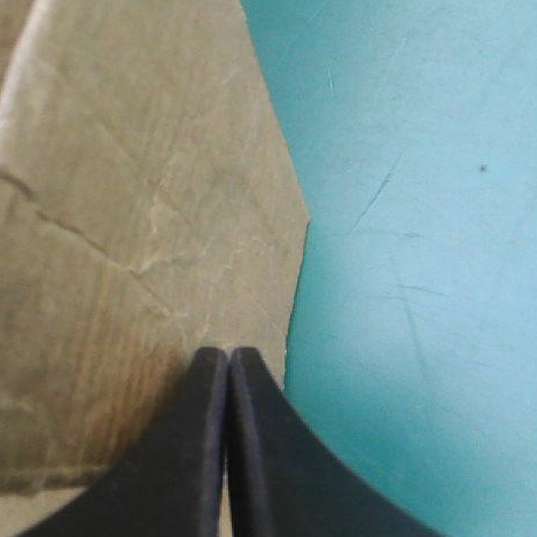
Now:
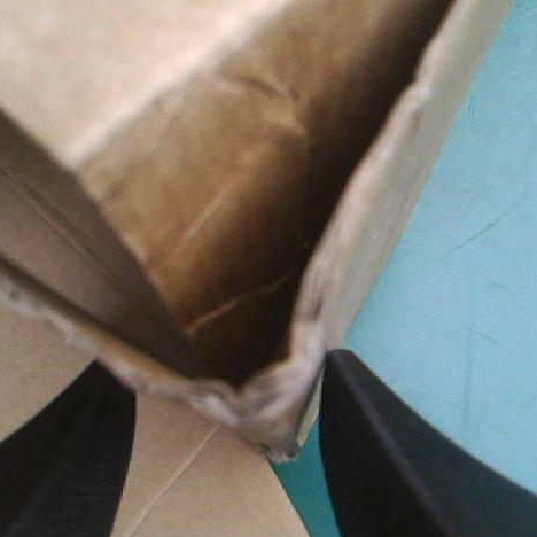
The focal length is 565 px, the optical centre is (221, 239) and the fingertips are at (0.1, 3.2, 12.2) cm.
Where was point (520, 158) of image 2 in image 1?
[389, 111]
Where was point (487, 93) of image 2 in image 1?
[339, 62]
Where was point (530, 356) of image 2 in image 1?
[463, 290]
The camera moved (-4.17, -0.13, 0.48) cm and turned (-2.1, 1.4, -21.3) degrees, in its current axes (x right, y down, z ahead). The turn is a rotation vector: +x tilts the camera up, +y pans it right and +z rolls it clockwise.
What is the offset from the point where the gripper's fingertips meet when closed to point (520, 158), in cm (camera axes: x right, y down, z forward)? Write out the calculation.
In image 1: (389, 111)
Lens distortion: small
With the camera's turn undone = (389, 111) rotated by (2.1, -1.4, 21.3) degrees = (414, 158)
Disparity in x = 414 - 520 = -106 px
Pixels from centre = 414 - 221 = 193 px
Depth = (focal length × move right - pixels from centre × move ahead) / disparity = (565 × (-4.17) - 193 × 0.48) / (-106) = (-2356.05 - 92.64) / (-106) = -2448.69 / (-106) = 23.1 cm
Right of the camera = (x - centre x) × depth / focal length = (520 - 221) × 23.1 / 565 = 12.2 cm
Down from the camera = (y - centre y) × depth / focal length = (158 - 239) × 23.1 / 565 = -3.3 cm
Offset = (right, down, depth) - fingertips = (12.2, -3.3, 23.1) - (0.1, 3.2, 12.2) = (12.1, -6.5, 10.9) cm
Would the fingertips close on that exact spot? no
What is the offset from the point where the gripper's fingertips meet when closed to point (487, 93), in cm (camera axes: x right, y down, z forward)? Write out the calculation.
In image 1: (339, 62)
Lens distortion: small
With the camera's turn undone = (339, 62) rotated by (2.1, -1.4, 21.3) degrees = (386, 94)
Disparity in x = 386 - 487 = -101 px
Pixels from centre = 386 - 221 = 165 px
Depth = (focal length × move right - pixels from centre × move ahead) / disparity = (565 × (-4.17) - 165 × 0.48) / (-101) = (-2356.05 - 79.2) / (-101) = -2435.25 / (-101) = 24.1 cm
Right of the camera ≈ 11.2 cm
Down from the camera ≈ -6.2 cm
Offset = (right, down, depth) - fingertips = (11.2, -6.2, 24.1) - (0.1, 3.2, 12.2) = (11.1, -9.4, 11.9) cm
Would the fingertips close on that exact spot? no
